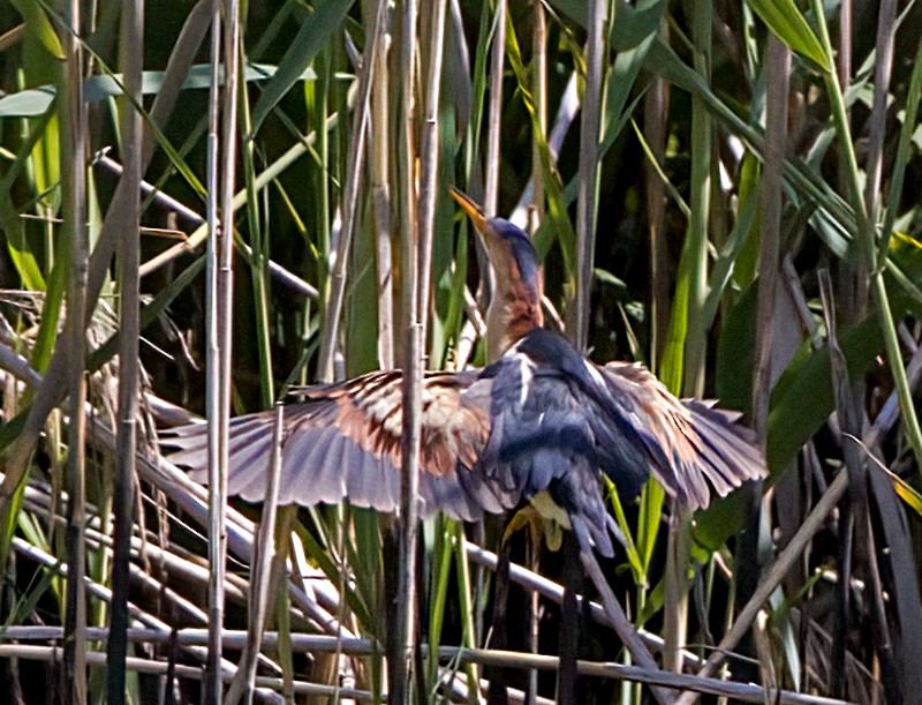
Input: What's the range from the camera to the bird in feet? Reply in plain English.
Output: Close to 5 feet.
